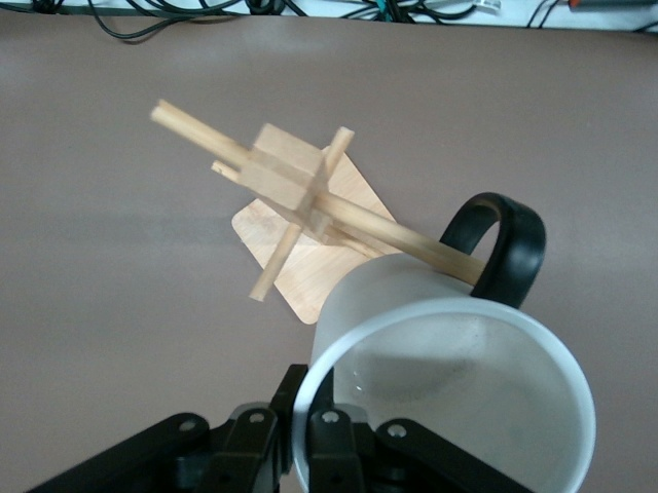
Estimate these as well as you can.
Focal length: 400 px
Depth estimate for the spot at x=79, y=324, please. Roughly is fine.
0.49 metres

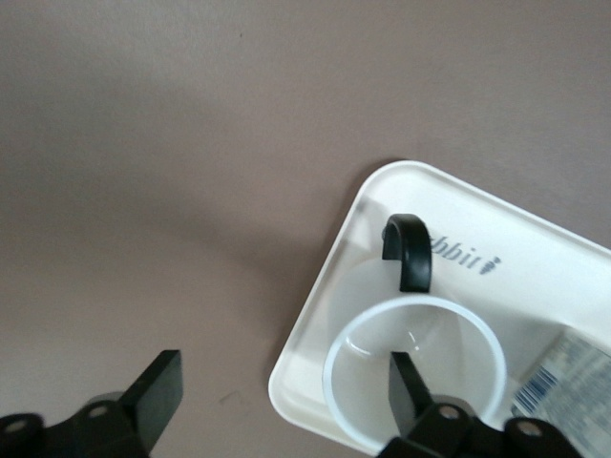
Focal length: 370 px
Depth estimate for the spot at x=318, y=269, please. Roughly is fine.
0.27 metres

